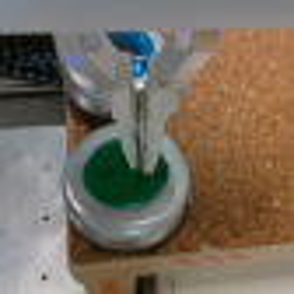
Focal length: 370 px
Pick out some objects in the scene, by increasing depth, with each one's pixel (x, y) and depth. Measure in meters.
1. round silver tin: [113, 229], 0.180 m
2. round silver tin: [85, 96], 0.218 m
3. blue plastic object: [138, 43], 0.223 m
4. black keyboard: [29, 64], 1.835 m

